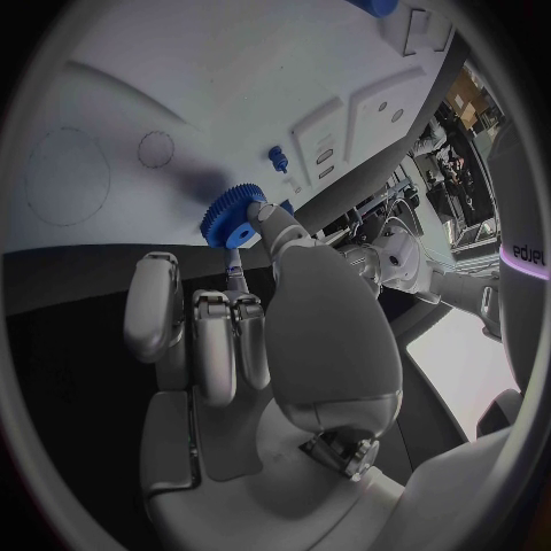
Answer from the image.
Question: is point (320, 195) behind point (286, 144) depth-wise
[A] No
[B] Yes
Answer: B

Question: How far off is point (156, 246) from whoever took this picture?
[A] 0.053 meters
[B] 0.032 meters
[C] 0.090 meters
[D] 0.150 meters
Answer: D

Question: Point (339, 165) or point (161, 241): which one is farther away from the camera?
[A] point (339, 165)
[B] point (161, 241)
Answer: A

Question: Distance of point (246, 153) from the lens?
[A] 0.062 meters
[B] 0.206 meters
[C] 0.113 meters
Answer: C

Question: distance camera point (219, 152)
[A] 0.065 meters
[B] 0.029 meters
[C] 0.098 meters
[D] 0.043 meters
Answer: C

Question: Can you measure point (246, 153) to point (219, 152)?
[A] 0.025 meters
[B] 0.008 meters
[C] 0.014 meters
Answer: A

Question: How far apart, point to point, are point (320, 195) and point (339, 165)?
[A] 0.100 meters
[B] 0.196 meters
[C] 0.051 meters
[D] 0.385 meters
Answer: A

Question: How far is it from point (161, 241) over to point (286, 144)?
[A] 0.149 meters
[B] 0.386 meters
[C] 0.240 meters
[D] 0.621 meters
Answer: A

